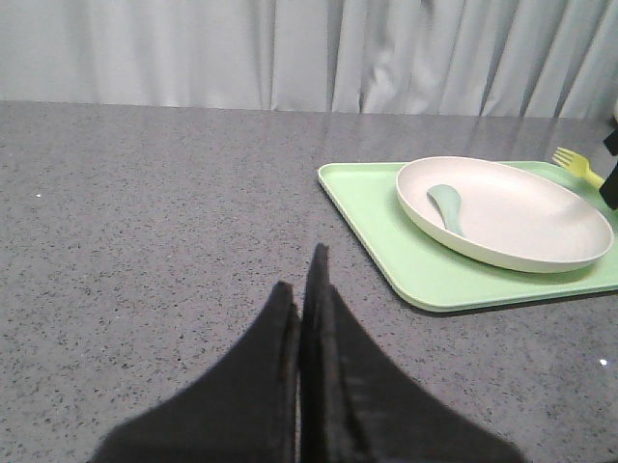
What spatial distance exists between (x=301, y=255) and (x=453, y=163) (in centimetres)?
27.7

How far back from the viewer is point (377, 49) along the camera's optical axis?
804 mm

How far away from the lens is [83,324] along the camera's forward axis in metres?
0.329

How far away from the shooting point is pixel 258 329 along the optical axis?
0.296 ft

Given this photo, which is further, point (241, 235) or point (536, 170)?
point (536, 170)

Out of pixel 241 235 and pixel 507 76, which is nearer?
pixel 241 235

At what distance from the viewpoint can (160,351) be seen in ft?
1.037

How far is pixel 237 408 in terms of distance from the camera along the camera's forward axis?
6.1 centimetres

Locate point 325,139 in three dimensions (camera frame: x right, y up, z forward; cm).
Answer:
(2.4, 10.5, 70.2)

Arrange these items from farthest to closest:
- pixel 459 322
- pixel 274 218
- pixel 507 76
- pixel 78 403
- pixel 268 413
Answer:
1. pixel 507 76
2. pixel 274 218
3. pixel 459 322
4. pixel 78 403
5. pixel 268 413

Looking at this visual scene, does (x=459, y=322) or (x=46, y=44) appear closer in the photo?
(x=459, y=322)

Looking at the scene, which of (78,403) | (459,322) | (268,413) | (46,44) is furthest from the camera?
(46,44)

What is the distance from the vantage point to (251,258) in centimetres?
41.7

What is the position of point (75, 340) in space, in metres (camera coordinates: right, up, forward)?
(-0.155, -0.087, 0.315)

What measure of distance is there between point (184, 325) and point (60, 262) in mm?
126

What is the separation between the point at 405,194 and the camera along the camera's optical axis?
1.714 ft

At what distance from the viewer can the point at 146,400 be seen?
283mm

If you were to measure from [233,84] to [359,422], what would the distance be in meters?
0.738

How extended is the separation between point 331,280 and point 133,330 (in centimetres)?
16.0

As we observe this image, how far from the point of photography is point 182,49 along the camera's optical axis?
70.4cm

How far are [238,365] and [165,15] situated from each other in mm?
697

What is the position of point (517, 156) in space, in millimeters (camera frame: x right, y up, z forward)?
(321, 83, 738)

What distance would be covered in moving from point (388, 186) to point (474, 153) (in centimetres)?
22.4
